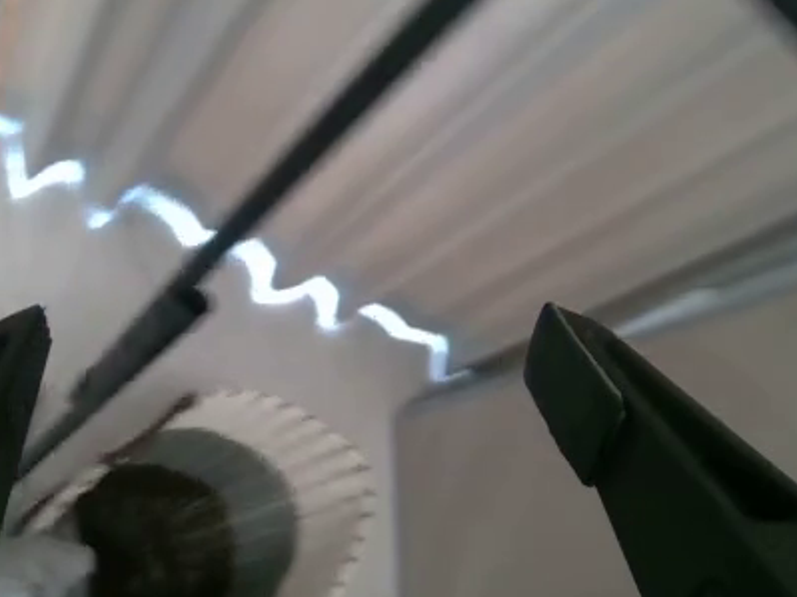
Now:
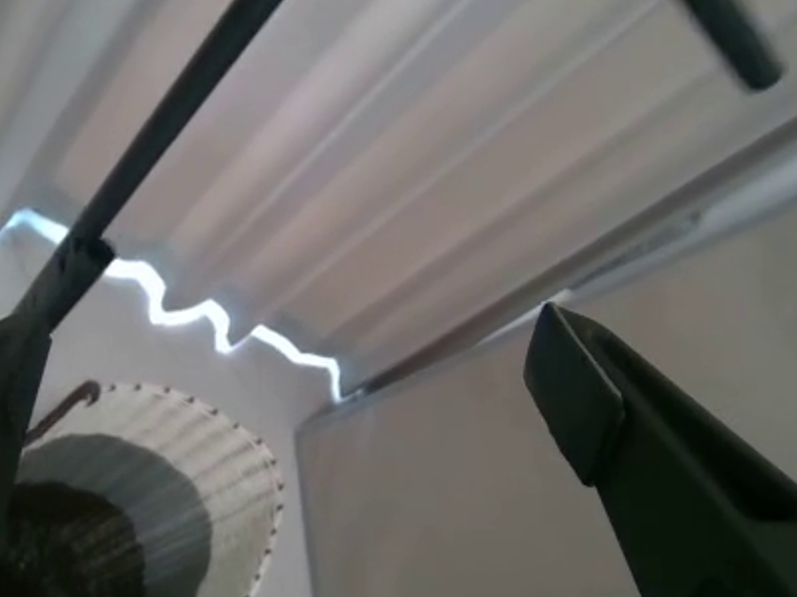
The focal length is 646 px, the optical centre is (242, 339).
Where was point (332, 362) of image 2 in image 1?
[439, 339]
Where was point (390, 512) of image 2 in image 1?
[485, 509]
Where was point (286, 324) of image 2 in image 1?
[395, 300]
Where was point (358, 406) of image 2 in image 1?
[462, 395]
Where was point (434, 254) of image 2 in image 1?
[558, 244]
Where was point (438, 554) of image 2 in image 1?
[531, 560]
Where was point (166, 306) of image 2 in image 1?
[275, 284]
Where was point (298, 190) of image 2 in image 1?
[413, 176]
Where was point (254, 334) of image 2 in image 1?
[361, 311]
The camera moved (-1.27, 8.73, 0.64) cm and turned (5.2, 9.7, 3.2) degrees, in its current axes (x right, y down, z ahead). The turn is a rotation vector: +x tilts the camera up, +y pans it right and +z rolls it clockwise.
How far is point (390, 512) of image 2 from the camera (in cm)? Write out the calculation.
In image 1: (485, 509)
Lens distortion: small
Corrected for the turn = (485, 509) rotated by (-5.2, -9.7, -3.2) degrees = (382, 553)
Shift in y = 553 - 512 = 41 px
Pixels from centre = 553 - 339 = 214 px
Depth = (focal length * move down - pixels from centre * move ahead) / shift = (646 * 8.73 - 214 * 0.64) / 41 = (5639.58 - 136.96) / 41 = 5502.62 / 41 = 134.2 cm
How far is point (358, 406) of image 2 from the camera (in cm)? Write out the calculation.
In image 1: (462, 395)
Lens distortion: small
Corrected for the turn = (462, 395) rotated by (-5.2, -9.7, -3.2) degrees = (352, 442)
Shift in y = 442 - 406 = 36 px
Pixels from centre = 442 - 339 = 103 px
Depth = (focal length * move down - pixels from centre * move ahead) / shift = (646 * 8.73 - 103 * 0.64) / 36 = (5639.58 - 65.92) / 36 = 5573.66 / 36 = 154.8 cm
